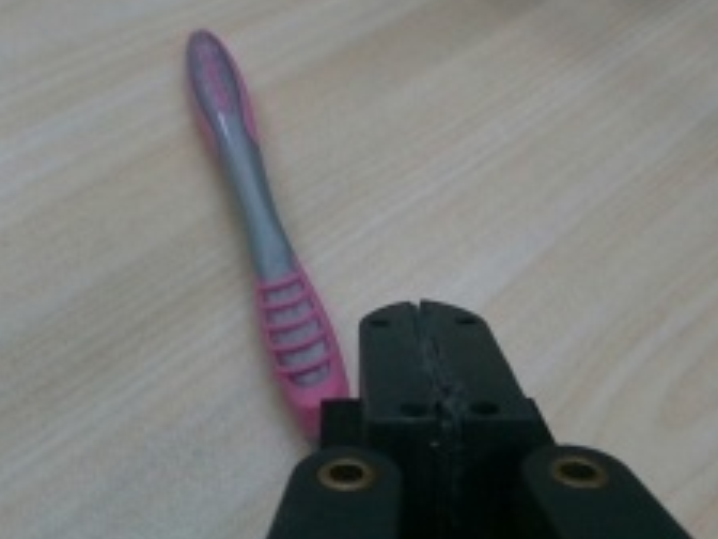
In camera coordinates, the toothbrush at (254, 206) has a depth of 15.0 cm.
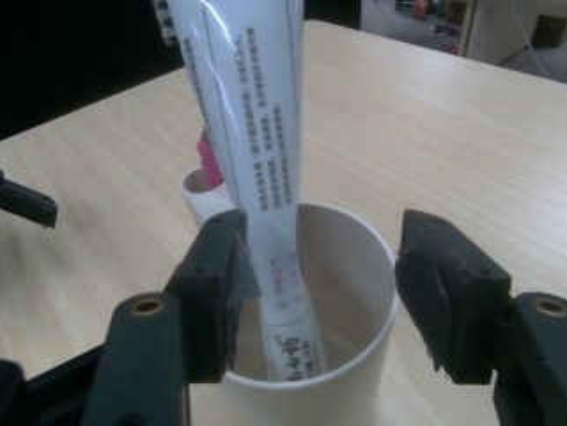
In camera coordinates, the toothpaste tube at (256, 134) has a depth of 11.6 cm.
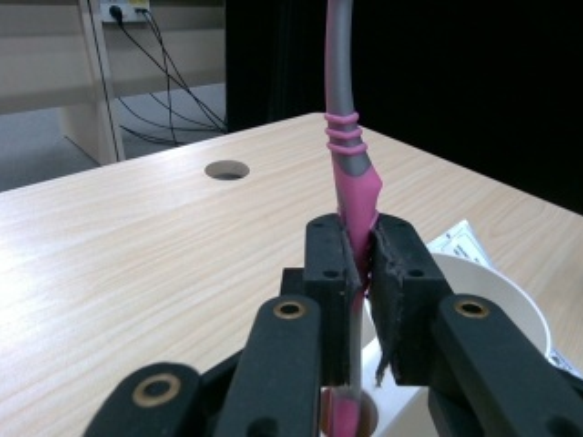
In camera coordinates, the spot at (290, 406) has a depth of 5.1 cm.
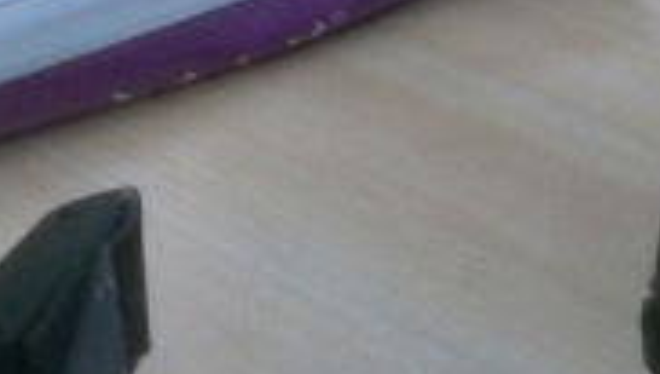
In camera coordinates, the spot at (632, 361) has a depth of 13.2 cm.
